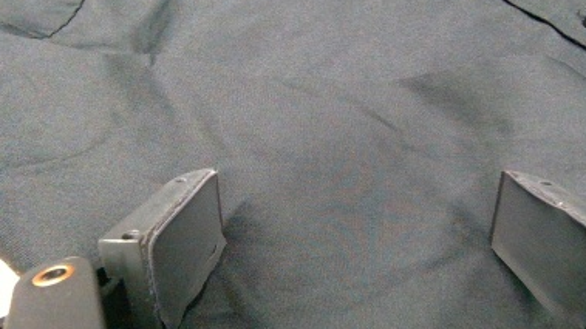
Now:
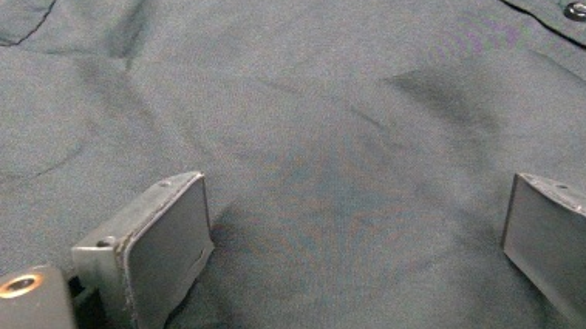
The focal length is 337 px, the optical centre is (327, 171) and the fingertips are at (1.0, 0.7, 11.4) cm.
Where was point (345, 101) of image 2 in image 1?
[360, 102]
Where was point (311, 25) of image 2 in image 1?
[330, 27]
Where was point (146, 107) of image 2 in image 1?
[167, 102]
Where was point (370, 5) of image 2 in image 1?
[388, 10]
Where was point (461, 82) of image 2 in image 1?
[476, 86]
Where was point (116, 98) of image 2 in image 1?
[140, 92]
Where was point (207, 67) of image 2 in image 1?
[228, 65]
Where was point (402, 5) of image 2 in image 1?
[420, 11]
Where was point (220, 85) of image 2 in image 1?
[239, 83]
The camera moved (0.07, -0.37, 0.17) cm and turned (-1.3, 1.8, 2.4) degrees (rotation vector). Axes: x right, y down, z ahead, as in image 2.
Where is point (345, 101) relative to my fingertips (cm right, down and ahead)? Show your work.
In image 1: (360, 102)
Lens distortion: small
With the camera's turn undone = (360, 102) rotated by (1.3, -1.8, -2.4) degrees = (346, 93)
Disparity in y = 93 - 101 = -8 px, too small to triangulate
Estimated depth ~ 12.2 cm
Right of the camera = (x - centre x) * depth / focal length = (345 - 327) * 12.2 / 337 = 0.7 cm
Down from the camera = (y - centre y) * depth / focal length = (101 - 171) * 12.2 / 337 = -2.5 cm
From the fingertips = (right, down, depth) - fingertips = (0.7, -2.5, 12.2) - (1.0, 0.7, 11.4) = (-0.3, -3.2, 0.8) cm
Between the fingers? no
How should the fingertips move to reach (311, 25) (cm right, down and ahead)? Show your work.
In image 1: (330, 27)
Lens distortion: small
With the camera's turn undone = (330, 27) rotated by (1.3, -1.8, -2.4) degrees = (313, 18)
Disparity in y = 18 - 25 = -7 px, too small to triangulate
Estimated depth ~ 14.1 cm
Right of the camera = (x - centre x) * depth / focal length = (311 - 327) * 14.1 / 337 = -0.7 cm
Down from the camera = (y - centre y) * depth / focal length = (25 - 171) * 14.1 / 337 = -6.1 cm
From the fingertips = (right, down, depth) - fingertips = (-0.7, -6.1, 14.1) - (1.0, 0.7, 11.4) = (-1.7, -6.8, 2.7) cm
Between the fingers? no
